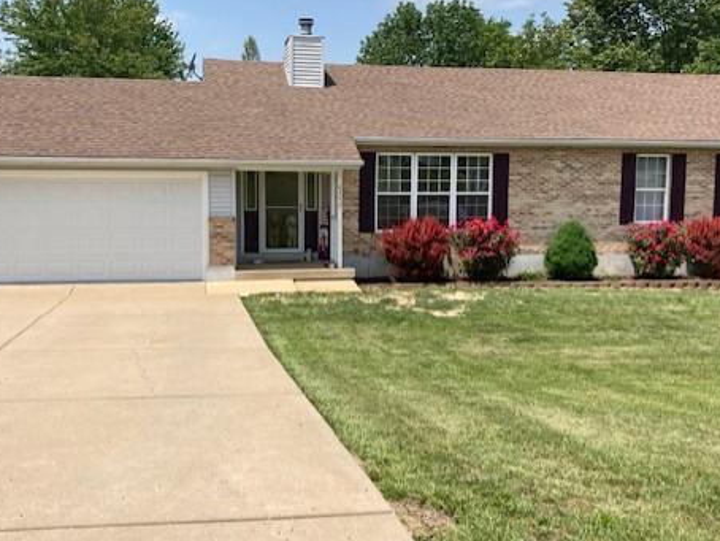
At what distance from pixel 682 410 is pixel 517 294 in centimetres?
717

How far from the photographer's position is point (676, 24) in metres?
41.0

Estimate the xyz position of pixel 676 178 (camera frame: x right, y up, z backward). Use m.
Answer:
(6.94, 2.02, -16.85)

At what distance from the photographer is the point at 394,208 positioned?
52.8 feet

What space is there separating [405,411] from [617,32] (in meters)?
39.9

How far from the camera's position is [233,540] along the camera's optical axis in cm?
391

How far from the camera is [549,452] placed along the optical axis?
5272 millimetres

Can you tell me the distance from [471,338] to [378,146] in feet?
21.6

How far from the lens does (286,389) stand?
7103 millimetres

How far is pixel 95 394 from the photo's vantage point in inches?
273

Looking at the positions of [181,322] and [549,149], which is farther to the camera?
[549,149]

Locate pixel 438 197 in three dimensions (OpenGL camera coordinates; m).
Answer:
(1.66, 1.54, -16.19)

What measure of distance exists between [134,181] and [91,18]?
2763 centimetres

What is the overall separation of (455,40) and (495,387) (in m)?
45.3

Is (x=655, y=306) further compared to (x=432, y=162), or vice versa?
(x=432, y=162)

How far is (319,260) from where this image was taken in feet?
54.0

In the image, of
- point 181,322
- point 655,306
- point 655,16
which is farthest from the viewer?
point 655,16

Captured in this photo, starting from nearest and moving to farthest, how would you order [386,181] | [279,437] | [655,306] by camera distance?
[279,437]
[655,306]
[386,181]

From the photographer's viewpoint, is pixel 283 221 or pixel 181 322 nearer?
pixel 181 322

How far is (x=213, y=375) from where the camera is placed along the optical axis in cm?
770

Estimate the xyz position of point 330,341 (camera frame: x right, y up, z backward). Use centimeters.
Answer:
(-37, -90, -976)

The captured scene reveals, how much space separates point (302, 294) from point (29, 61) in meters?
30.6

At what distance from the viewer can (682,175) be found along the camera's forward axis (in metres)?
16.9
